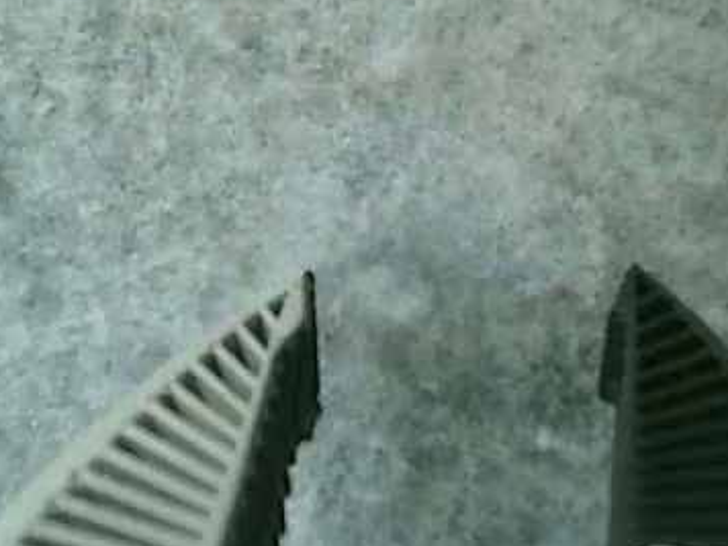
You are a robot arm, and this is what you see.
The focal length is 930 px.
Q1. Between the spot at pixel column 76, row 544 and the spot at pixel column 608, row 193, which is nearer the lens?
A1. spot at pixel column 76, row 544

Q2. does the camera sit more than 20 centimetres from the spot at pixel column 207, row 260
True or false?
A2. False

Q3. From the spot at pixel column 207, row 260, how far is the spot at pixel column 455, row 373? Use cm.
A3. 4.2

